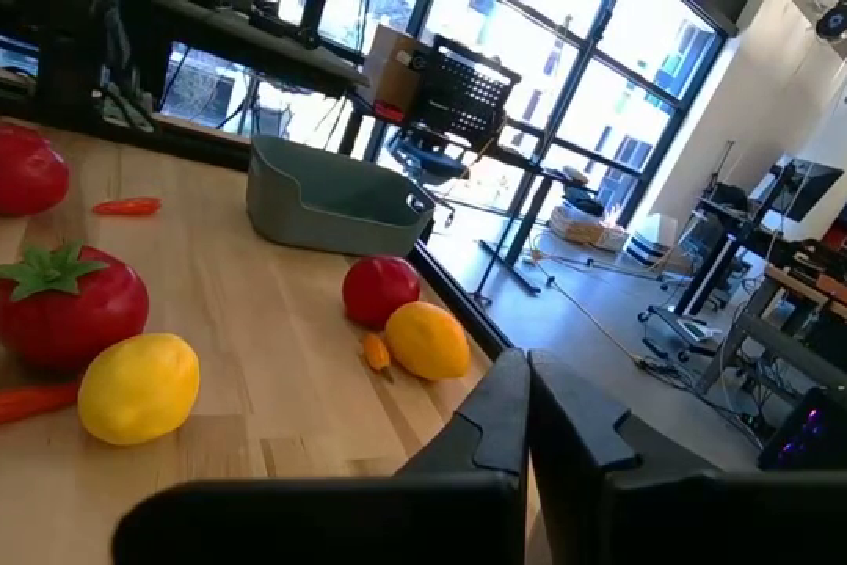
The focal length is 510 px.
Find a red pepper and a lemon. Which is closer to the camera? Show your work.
Red pepper: pixel (134, 206), depth ≈ 45.6 cm
Lemon: pixel (140, 379), depth ≈ 24.3 cm
Depths: 24.3 < 45.6
Closer: lemon
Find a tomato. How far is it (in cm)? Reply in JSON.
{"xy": [71, 297], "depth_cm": 25.5}
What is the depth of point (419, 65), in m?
2.381
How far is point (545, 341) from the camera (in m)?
2.883
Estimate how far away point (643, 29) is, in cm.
460.5
